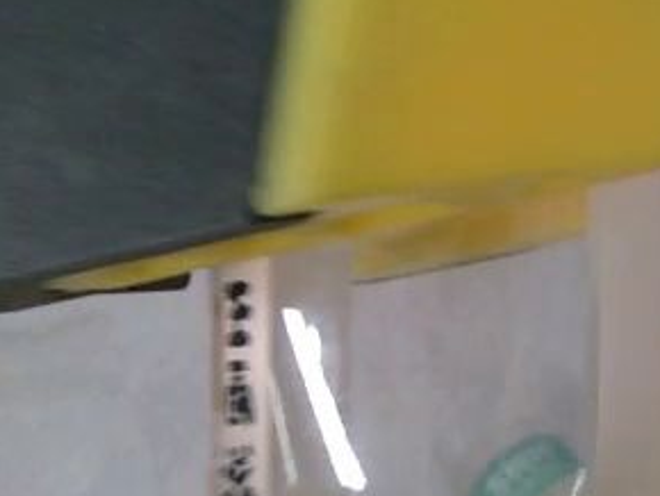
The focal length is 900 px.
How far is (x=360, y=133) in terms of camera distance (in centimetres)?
6.5

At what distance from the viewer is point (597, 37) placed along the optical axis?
0.071m

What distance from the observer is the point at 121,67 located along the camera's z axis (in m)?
0.071

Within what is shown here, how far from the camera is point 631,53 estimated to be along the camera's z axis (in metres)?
0.073

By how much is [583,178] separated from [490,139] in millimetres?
11

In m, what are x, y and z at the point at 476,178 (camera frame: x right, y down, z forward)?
(0.011, -0.005, 0.069)

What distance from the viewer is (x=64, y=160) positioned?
0.242ft

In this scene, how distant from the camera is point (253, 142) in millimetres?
67

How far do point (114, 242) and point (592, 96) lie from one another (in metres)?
0.040

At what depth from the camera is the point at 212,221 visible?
6.8 centimetres

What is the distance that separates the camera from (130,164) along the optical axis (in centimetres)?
7.1

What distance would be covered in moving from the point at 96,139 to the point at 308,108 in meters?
0.019

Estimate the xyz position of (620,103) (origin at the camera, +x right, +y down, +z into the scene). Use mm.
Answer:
(24, -12, 73)

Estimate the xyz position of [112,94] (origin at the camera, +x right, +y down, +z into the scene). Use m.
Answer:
(-0.017, -0.012, 0.072)

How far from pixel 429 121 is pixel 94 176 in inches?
1.08

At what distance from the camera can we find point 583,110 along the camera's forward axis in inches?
2.83
